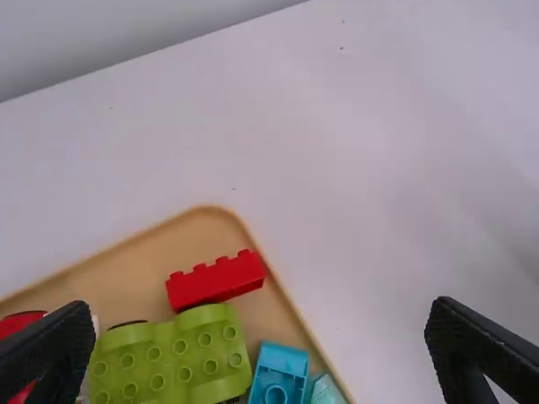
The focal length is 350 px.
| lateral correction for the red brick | Left 2.9 centimeters. |
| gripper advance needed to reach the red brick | 11.3 centimeters. |
